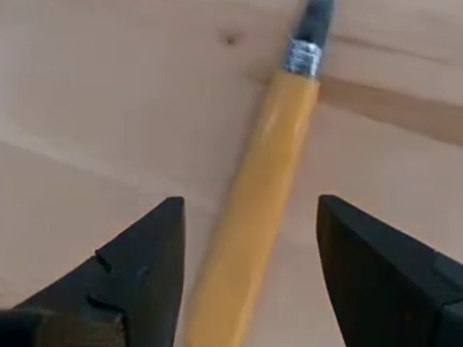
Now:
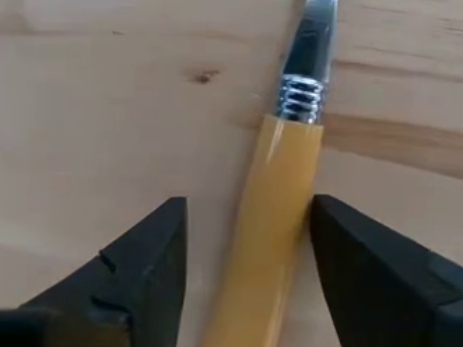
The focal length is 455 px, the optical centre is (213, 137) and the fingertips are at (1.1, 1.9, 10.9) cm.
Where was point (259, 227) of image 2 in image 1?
[263, 160]
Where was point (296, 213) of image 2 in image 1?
[293, 151]
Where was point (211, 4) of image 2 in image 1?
out of view
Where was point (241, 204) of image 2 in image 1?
[248, 146]
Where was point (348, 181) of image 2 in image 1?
[336, 131]
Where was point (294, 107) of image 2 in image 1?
[299, 64]
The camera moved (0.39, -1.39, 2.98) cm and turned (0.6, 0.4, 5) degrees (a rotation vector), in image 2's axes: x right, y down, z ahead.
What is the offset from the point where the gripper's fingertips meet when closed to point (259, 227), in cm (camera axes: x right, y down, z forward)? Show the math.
Match in image 1: (263, 160)
Lens distortion: small
Corrected for the turn = (263, 160) rotated by (-0.6, -0.4, -5) degrees = (262, 160)
Disparity in y = 160 − 227 = -67 px
Pixels from centre = 160 − 137 = 23 px
Depth = (focal length × move down − pixels from centre × move ahead) / disparity = (455 × (-1.39) − 23 × 2.98) / (-67) = (-632.45 − 68.54) / (-67) = -700.99 / (-67) = 10.5 cm
Right of the camera = (x − centre x) × depth / focal length = (259 − 213) × 10.5 / 455 = 1.1 cm
Down from the camera = (y − centre y) × depth / focal length = (227 − 137) × 10.5 / 455 = 2.1 cm
Offset = (right, down, depth) − fingertips = (1.1, 2.1, 10.5) − (1.1, 1.9, 10.9) = (0.0, 0.2, -0.4) cm
Between the fingers? yes
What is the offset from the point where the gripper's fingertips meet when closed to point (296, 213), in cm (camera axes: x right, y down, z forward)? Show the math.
Match in image 1: (293, 151)
Lens distortion: small
Corrected for the turn = (293, 151) rotated by (-0.6, -0.4, -5) degrees = (291, 149)
Disparity in y = 149 − 213 = -64 px
Pixels from centre = 149 − 137 = 12 px
Depth = (focal length × move down − pixels from centre × move ahead) / disparity = (455 × (-1.39) − 12 × 2.98) / (-64) = (-632.45 − 35.76) / (-64) = -668.21 / (-64) = 10.4 cm
Right of the camera = (x − centre x) × depth / focal length = (296 − 213) × 10.4 / 455 = 1.9 cm
Down from the camera = (y − centre y) × depth / focal length = (213 − 137) × 10.4 / 455 = 1.7 cm
Offset = (right, down, depth) − fingertips = (1.9, 1.7, 10.4) − (1.1, 1.9, 10.9) = (0.8, -0.2, -0.5) cm
Between the fingers? yes
